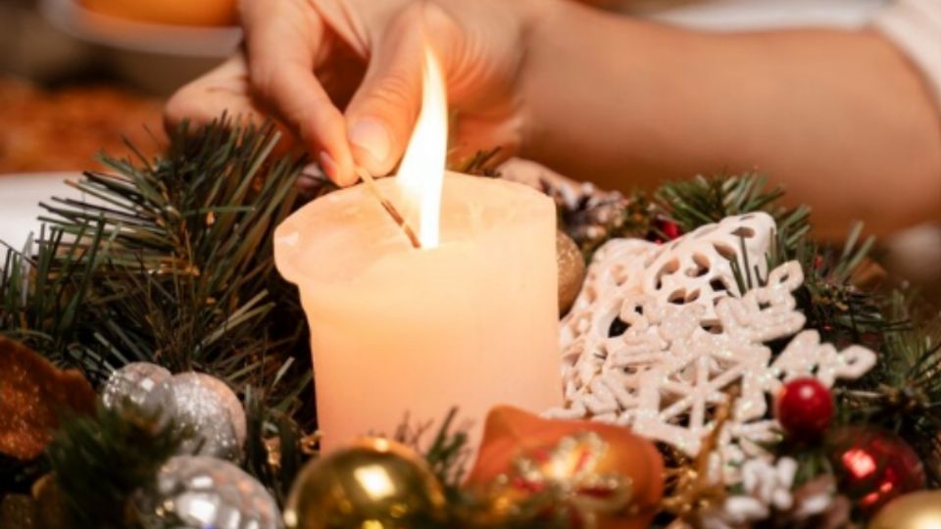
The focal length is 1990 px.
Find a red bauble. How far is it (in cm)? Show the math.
Location: (874, 466)
Opposite edges: (831, 443), (922, 488)
Apparent size = sqrt((922 - 831)^2 + (488 - 443)^2) = 102 px
Actual size ≈ 2.3 cm
Distance from the camera = focal length * actual size / apparent size = 1990 * 2.3 / 102 = 44.9 cm
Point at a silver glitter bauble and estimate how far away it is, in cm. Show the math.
Location: (205, 414)
Opposite edges: (171, 378), (241, 456)
Apparent size = sqrt((241 - 171)^2 + (456 - 378)^2) = 105 px
Actual size ≈ 2.6 cm
Distance from the camera = focal length * actual size / apparent size = 1990 * 2.6 / 105 = 49.3 cm
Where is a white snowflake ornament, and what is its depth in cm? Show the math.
Location: (693, 340)
Opposite edges: (564, 343), (866, 349)
Apparent size = sqrt((866 - 564)^2 + (349 - 343)^2) = 302 px
Actual size ≈ 7.6 cm
Distance from the camera = focal length * actual size / apparent size = 1990 * 7.6 / 302 = 50.1 cm
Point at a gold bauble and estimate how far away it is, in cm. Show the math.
Location: (569, 270)
Opposite edges: (568, 235), (568, 311)
Apparent size = 311 - 235 = 76 px
Actual size ≈ 2.1 cm
Distance from the camera = focal length * actual size / apparent size = 1990 * 2.1 / 76 = 55.0 cm
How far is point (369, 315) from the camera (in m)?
0.477
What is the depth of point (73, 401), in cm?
47.6
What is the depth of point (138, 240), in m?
0.554
